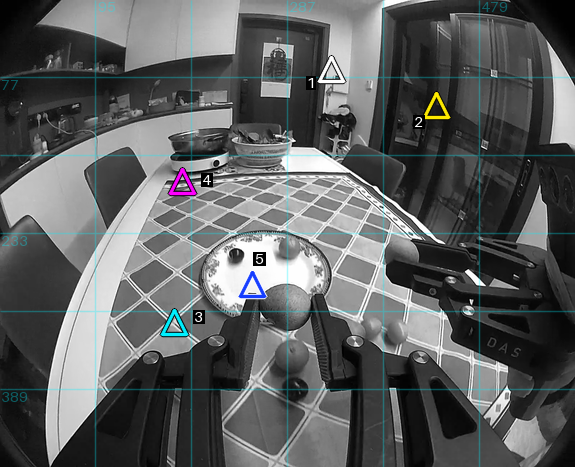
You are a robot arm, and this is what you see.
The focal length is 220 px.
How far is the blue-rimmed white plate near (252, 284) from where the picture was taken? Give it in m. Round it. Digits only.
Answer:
0.35
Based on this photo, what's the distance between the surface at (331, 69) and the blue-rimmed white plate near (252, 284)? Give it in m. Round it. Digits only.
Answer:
2.46
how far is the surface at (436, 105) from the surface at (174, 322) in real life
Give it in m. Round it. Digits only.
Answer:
1.87
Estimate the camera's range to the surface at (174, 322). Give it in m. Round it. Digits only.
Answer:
0.28
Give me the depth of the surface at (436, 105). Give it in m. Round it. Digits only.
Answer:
1.09
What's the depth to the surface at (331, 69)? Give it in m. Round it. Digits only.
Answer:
1.78
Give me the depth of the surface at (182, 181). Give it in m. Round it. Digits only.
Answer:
0.71
